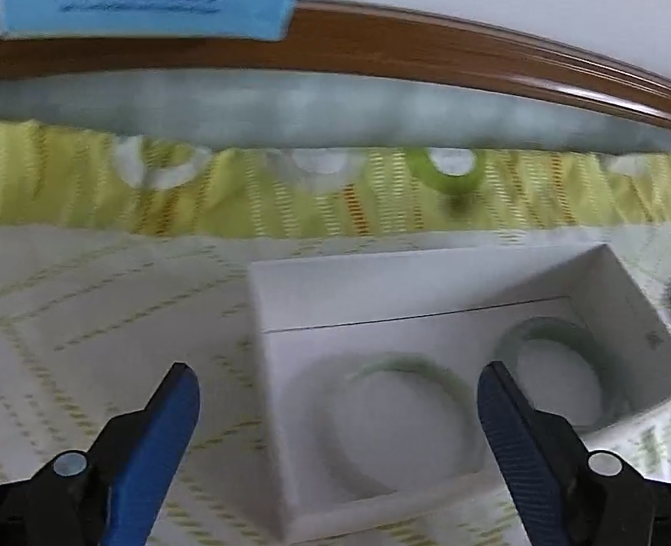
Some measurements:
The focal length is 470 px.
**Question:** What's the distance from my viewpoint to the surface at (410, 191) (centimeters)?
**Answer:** 29.2 cm.

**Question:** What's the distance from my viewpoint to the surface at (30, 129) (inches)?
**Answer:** 9.2 in.

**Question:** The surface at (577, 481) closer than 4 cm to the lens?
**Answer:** No.

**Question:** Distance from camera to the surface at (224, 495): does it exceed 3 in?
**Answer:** Yes.

